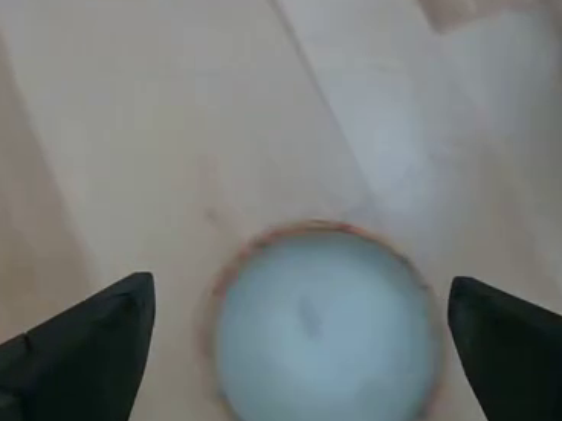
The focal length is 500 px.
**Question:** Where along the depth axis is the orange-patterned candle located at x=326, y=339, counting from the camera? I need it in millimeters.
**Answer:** About 132 millimeters from the camera.

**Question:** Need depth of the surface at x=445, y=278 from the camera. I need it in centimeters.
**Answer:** About 16.0 centimeters.

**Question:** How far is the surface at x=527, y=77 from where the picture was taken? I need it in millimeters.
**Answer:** 171 millimeters.

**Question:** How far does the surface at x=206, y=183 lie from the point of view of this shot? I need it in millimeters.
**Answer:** The surface at x=206, y=183 sits about 165 millimeters away.

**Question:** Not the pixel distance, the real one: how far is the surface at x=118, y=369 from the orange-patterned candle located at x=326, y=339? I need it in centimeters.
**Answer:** 6.2 centimeters

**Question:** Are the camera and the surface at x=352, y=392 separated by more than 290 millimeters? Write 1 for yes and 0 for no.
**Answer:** 0

